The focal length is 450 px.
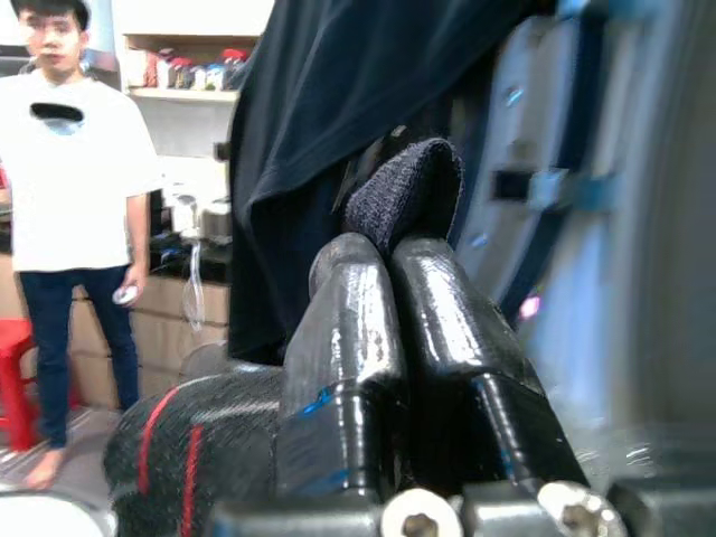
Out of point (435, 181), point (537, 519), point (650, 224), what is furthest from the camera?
point (650, 224)

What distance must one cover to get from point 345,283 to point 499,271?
20.2 centimetres

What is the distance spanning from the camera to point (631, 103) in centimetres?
19.7

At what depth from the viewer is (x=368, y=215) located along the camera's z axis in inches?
3.77

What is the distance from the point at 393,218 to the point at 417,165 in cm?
1.1

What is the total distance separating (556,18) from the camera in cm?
21.3

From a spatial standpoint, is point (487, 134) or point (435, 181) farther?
point (487, 134)

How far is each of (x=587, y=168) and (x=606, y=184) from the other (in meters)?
0.012

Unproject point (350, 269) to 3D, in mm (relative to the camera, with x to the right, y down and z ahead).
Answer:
(-1, 1, 70)

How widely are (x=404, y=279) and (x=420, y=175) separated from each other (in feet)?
0.071

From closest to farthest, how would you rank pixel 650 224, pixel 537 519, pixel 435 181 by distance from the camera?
pixel 537 519 < pixel 435 181 < pixel 650 224

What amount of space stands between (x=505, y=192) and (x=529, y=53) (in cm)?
6.9

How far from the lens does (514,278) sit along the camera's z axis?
24.8 centimetres

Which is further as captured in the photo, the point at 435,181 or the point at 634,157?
the point at 634,157

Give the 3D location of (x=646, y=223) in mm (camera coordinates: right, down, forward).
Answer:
(128, -17, 201)

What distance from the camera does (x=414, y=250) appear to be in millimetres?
77

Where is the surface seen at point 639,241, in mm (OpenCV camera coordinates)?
(126, -10, 203)

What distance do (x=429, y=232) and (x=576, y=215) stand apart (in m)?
0.167

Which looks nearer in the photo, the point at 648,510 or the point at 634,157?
the point at 648,510

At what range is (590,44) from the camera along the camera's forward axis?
204 millimetres

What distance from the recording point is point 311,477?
68mm

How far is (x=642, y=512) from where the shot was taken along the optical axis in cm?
6.4

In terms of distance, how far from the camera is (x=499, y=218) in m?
0.248
